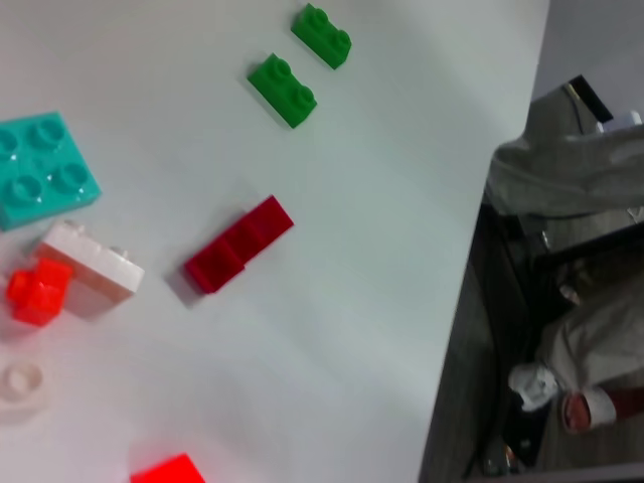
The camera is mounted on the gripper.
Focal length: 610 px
Question: Depth-wise, the dark red block located at [238, 245] or the teal block located at [45, 169]: which comes first? Answer in a sentence.
Answer: The closer one is the teal block.

Question: What's the straight distance from the teal block located at [45, 169] over to the white block located at [92, 268]? Tell me briefly.
Answer: Best guess: 4 centimetres.

Question: How much length does the dark red block located at [238, 245] have? Tell me briefly.
Answer: Looks like 5 centimetres.

Question: Width of the dark red block located at [238, 245] greater than 3.6 centimetres? Answer yes or no.
Answer: No

